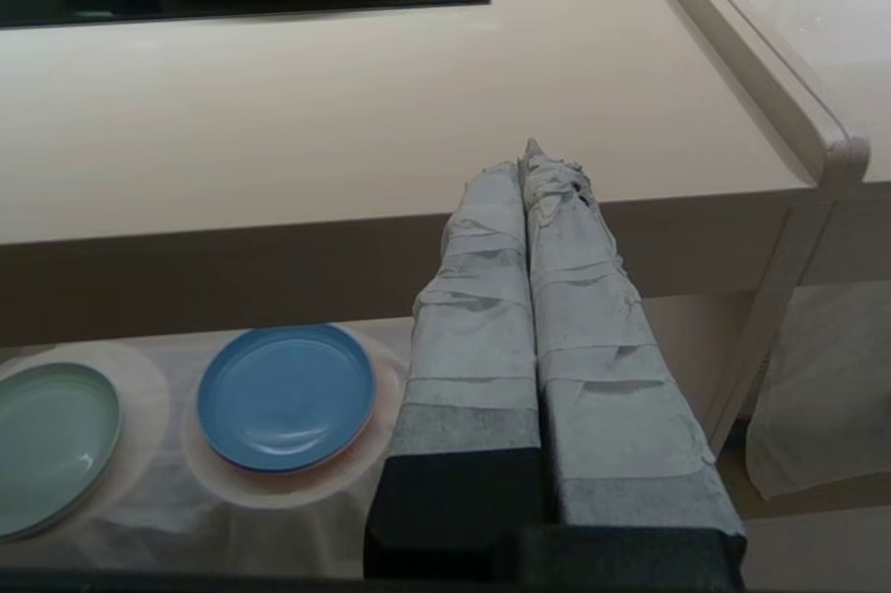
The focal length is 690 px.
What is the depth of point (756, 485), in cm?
76.7
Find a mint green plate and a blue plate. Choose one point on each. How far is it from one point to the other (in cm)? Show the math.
Mint green plate: pixel (21, 451), depth ≈ 71.3 cm
Blue plate: pixel (284, 397), depth ≈ 76.1 cm
Gap across the image ≈ 26.9 cm
Depth gap = 76.1 − 71.3 = 4.8 cm
Distance = √(gap across the image² + depth gap²) = √(26.9² + 4.8²) = 27.3 cm
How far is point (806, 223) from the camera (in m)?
0.424
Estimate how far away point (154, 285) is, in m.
0.399
